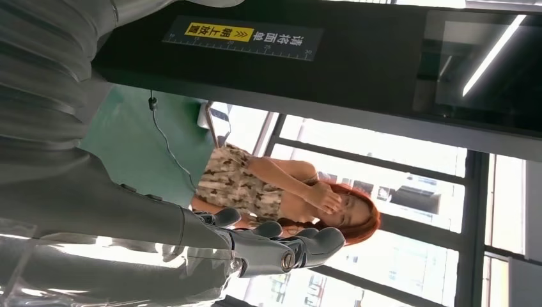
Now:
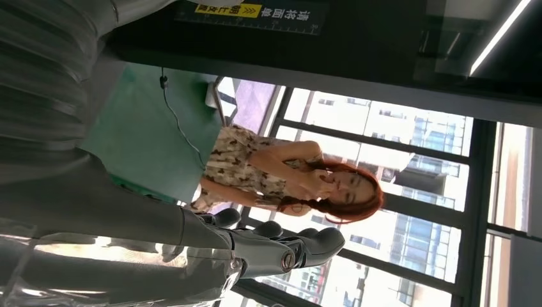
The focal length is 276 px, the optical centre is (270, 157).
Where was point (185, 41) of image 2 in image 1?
[173, 64]
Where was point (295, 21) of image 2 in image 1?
[288, 46]
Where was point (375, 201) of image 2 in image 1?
[371, 222]
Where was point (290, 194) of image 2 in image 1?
[285, 216]
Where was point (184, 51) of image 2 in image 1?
[171, 74]
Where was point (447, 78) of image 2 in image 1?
[449, 109]
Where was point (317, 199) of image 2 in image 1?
[313, 222]
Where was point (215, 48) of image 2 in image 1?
[203, 72]
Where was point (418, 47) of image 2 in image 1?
[417, 76]
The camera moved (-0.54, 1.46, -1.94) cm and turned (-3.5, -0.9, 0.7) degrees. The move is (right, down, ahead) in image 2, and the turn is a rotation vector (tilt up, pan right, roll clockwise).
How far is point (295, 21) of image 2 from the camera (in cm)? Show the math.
In image 1: (288, 46)
Lens distortion: small
With the camera's turn undone = (288, 46) rotated by (3.5, 0.9, -0.7) degrees = (291, 26)
Parallax in y = 26 - 21 = 5 px, too small to triangulate
Estimated depth ≈ 29.0 cm
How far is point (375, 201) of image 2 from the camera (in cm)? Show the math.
In image 1: (371, 222)
Lens distortion: small
With the camera's turn undone = (371, 222) rotated by (3.5, 0.9, -0.7) degrees = (375, 204)
Parallax in y = 204 - 201 = 3 px, too small to triangulate
Estimated depth ≈ 91.5 cm
